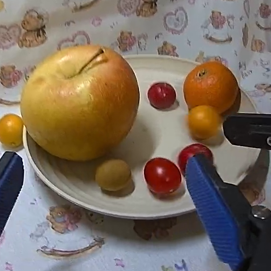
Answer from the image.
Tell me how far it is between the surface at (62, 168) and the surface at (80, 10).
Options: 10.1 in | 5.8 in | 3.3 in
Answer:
5.8 in
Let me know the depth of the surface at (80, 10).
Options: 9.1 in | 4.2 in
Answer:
9.1 in
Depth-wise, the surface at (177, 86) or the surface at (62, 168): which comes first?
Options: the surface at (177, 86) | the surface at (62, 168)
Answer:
the surface at (62, 168)
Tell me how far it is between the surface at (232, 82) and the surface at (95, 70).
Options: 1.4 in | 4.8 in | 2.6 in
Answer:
4.8 in
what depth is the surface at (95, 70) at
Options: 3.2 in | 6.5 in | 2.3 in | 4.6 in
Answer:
6.5 in
